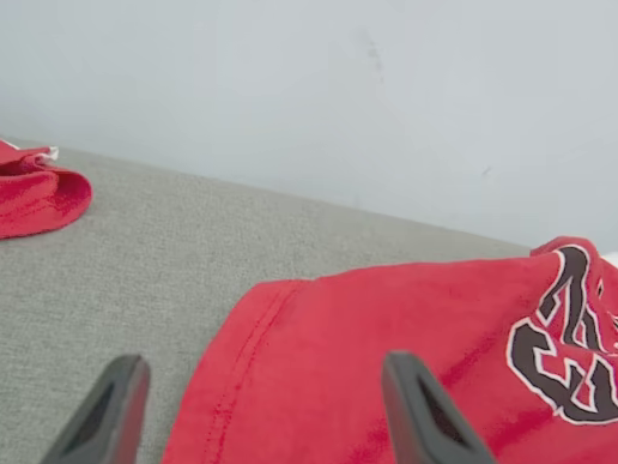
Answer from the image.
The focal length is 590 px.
<question>What's the range from the camera to the point at (426, 319)?
Options: 75.1 centimetres | 43.5 centimetres | 25.2 centimetres</question>
<answer>25.2 centimetres</answer>
<question>how much behind the point at (60, 295) is the point at (478, 146)
Options: 25.1 centimetres | 38.7 centimetres | 16.3 centimetres</question>
<answer>38.7 centimetres</answer>
<question>Depth estimate for the point at (422, 118), please.
Options: 42.2 centimetres | 129.7 centimetres | 89.2 centimetres | 61.3 centimetres</question>
<answer>61.3 centimetres</answer>
<question>Depth reading at the point at (470, 173)?
Options: 123.4 centimetres | 33.9 centimetres | 64.7 centimetres | 235.3 centimetres</question>
<answer>64.7 centimetres</answer>
<question>what is distance of the point at (176, 158) to the camera
Options: 13.3 centimetres | 6.3 centimetres | 28.3 centimetres | 59.9 centimetres</question>
<answer>59.9 centimetres</answer>
<question>How far is the point at (60, 295) located from the point at (470, 173)?
Options: 102.5 centimetres | 49.2 centimetres | 213.6 centimetres</question>
<answer>49.2 centimetres</answer>
<question>Calculate the distance from the point at (278, 137) to the point at (176, 158).
Options: 6.2 centimetres | 17.6 centimetres | 10.4 centimetres | 3.7 centimetres</question>
<answer>10.4 centimetres</answer>
